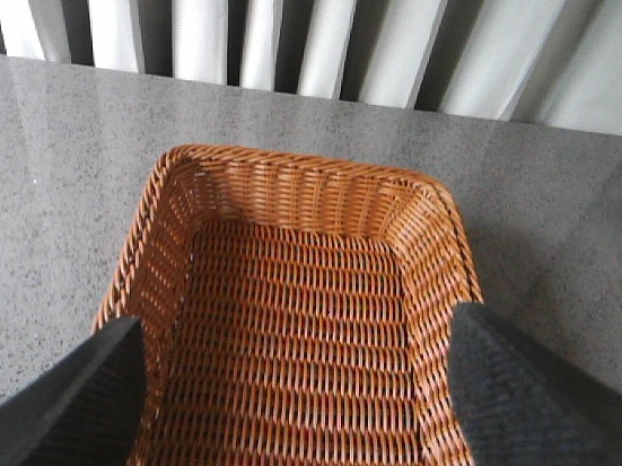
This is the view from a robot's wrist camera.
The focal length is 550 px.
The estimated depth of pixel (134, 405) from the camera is 10.3 cm.
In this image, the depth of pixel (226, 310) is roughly 41.5 cm.
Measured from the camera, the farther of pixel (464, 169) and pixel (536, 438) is pixel (464, 169).
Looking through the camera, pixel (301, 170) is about 46.3 cm away.
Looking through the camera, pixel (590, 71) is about 65.9 cm away.
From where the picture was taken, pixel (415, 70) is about 63.5 cm away.
